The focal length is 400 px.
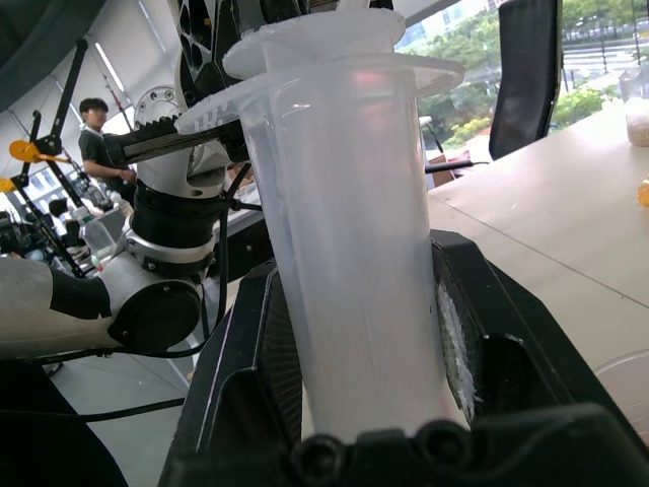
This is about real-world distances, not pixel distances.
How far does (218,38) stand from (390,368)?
3.41 inches

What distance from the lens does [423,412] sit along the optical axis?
8.5 centimetres

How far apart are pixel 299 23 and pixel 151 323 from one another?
275 mm

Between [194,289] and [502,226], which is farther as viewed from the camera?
[502,226]

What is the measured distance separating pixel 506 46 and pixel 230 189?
1.097m

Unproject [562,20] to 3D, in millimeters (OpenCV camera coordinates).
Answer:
(570, -520, 931)

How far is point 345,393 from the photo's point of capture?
8.2cm

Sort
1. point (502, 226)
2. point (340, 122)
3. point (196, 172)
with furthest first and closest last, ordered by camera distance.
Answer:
point (502, 226) > point (196, 172) > point (340, 122)

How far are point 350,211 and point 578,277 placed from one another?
1.223ft

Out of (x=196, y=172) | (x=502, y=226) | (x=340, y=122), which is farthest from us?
(x=502, y=226)

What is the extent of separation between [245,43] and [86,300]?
0.872ft

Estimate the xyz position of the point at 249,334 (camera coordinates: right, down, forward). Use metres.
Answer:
(-0.012, 0.015, 0.067)

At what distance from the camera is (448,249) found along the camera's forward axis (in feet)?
0.253

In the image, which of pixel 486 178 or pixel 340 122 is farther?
pixel 486 178

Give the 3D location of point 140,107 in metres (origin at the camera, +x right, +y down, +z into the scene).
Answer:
(-0.106, -0.080, 0.235)

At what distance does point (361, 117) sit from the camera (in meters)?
0.069

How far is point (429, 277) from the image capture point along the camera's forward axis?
3.12 inches

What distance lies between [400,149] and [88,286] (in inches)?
11.08

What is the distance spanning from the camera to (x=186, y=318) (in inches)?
12.21

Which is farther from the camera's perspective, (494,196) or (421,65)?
(494,196)

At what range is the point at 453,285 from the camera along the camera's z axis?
0.070 metres

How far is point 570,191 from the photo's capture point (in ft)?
1.722

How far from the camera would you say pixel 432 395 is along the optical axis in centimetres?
8.4
